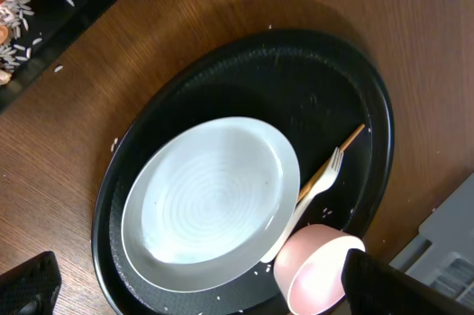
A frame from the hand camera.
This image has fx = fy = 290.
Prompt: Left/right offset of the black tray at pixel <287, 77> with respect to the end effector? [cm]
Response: right by 7.9 cm

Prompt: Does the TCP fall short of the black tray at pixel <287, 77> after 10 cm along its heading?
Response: yes

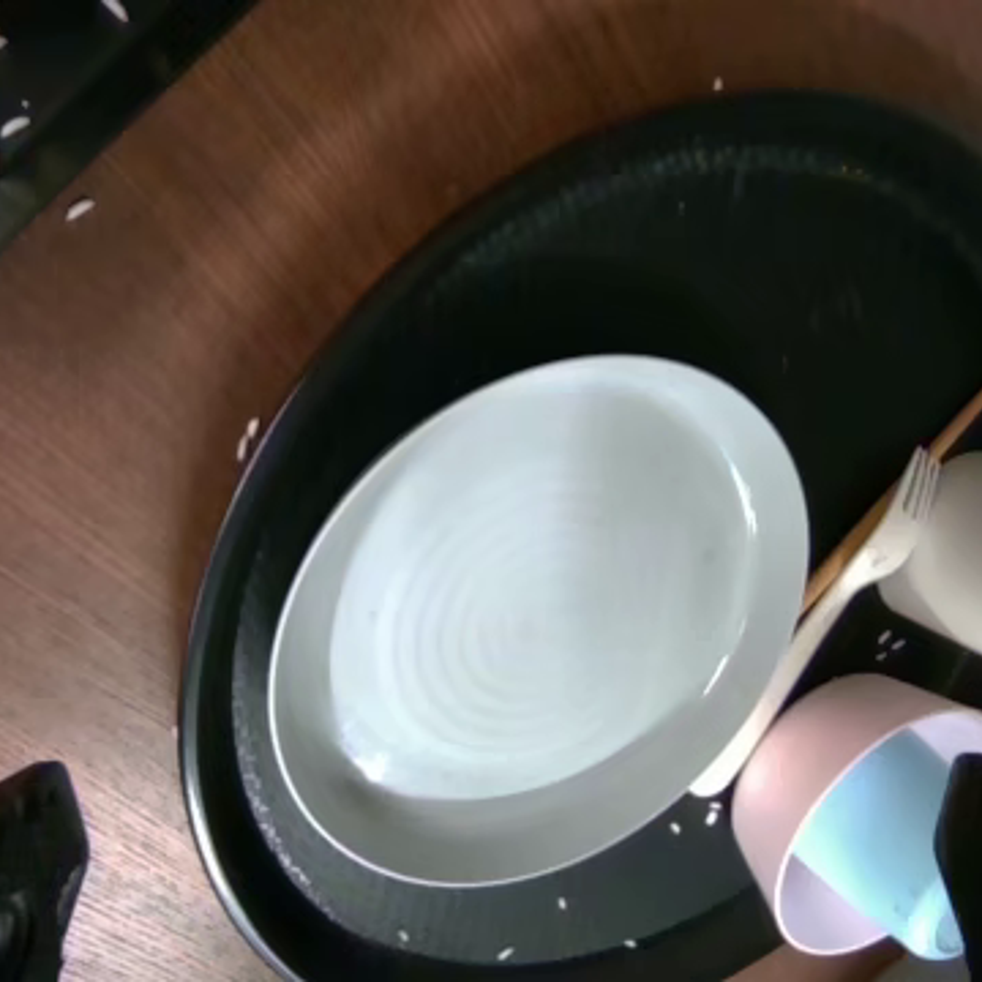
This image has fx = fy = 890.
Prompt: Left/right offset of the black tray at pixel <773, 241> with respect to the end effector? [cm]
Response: right by 7.9 cm

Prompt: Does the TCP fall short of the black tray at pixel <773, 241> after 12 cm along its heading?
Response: yes

